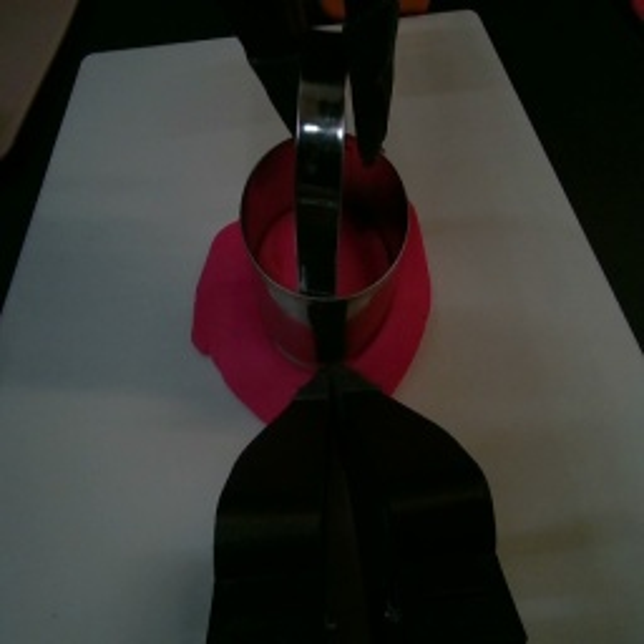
Which is the more distant of the point at 139,96 and the point at 159,366?

the point at 139,96

Camera-to-point at 428,89 range?

It's 0.24 m away.

Depth of the point at 147,333 from the viewer?

Roughly 0.18 m.

How far away does the point at 69,574 sit from the point where this was shot?

Roughly 0.14 m.

Can you tell how far the point at 54,607 is from the camera?

0.13 m.

